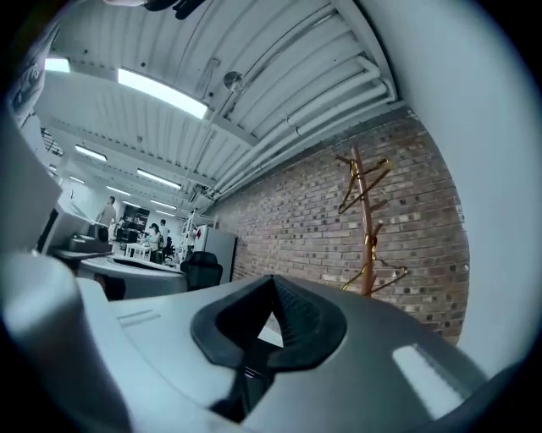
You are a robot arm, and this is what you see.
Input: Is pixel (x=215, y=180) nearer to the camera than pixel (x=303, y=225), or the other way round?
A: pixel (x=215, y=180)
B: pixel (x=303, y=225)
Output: B
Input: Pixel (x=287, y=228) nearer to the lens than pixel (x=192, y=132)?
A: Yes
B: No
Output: A
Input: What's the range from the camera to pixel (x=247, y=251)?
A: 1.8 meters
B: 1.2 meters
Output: A
